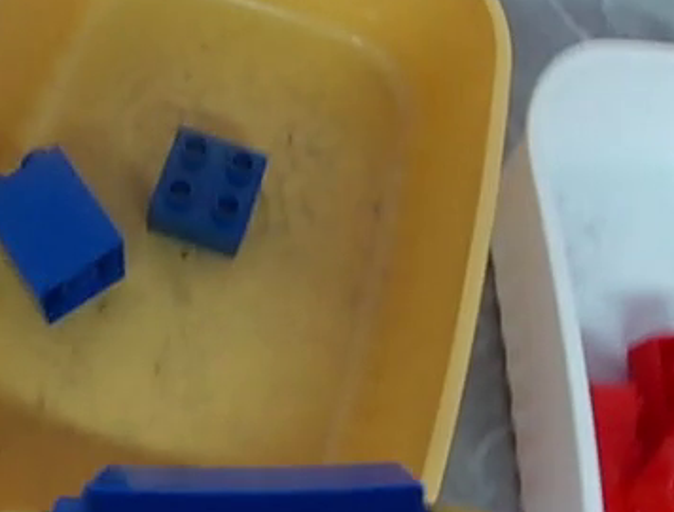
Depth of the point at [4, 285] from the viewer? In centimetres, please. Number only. 24.6
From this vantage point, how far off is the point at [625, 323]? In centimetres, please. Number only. 29.9
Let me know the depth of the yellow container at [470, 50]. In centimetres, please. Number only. 26.8
